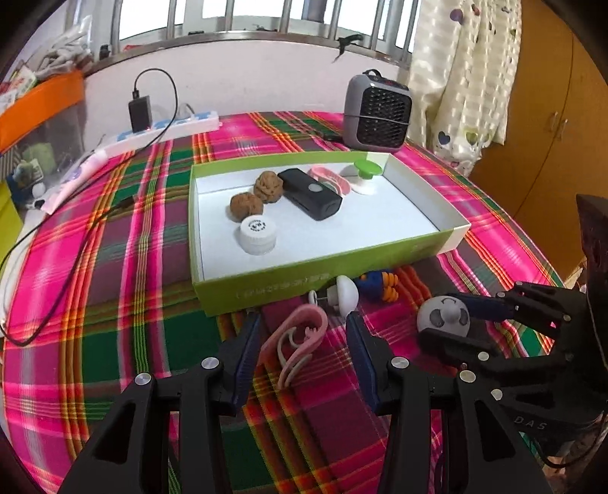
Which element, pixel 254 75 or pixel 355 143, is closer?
pixel 355 143

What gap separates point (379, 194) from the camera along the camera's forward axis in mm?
255

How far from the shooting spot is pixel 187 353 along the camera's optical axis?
11.9 centimetres

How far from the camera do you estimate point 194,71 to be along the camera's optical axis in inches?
14.31

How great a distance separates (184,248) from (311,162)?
158 millimetres

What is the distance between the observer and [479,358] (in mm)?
90

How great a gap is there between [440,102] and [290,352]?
2.785 feet

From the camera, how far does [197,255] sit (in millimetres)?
137

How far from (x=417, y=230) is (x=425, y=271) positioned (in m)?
0.06

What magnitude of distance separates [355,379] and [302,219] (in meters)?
0.14

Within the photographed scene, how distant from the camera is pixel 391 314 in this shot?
153mm

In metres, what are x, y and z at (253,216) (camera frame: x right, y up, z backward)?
(-0.039, 0.032, -0.174)

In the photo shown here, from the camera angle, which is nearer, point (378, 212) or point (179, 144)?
point (378, 212)

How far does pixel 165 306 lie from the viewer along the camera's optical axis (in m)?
0.14

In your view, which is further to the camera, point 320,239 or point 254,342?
point 320,239

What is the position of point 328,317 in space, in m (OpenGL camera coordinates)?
(0.016, -0.038, -0.147)

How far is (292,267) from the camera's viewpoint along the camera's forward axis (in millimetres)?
125

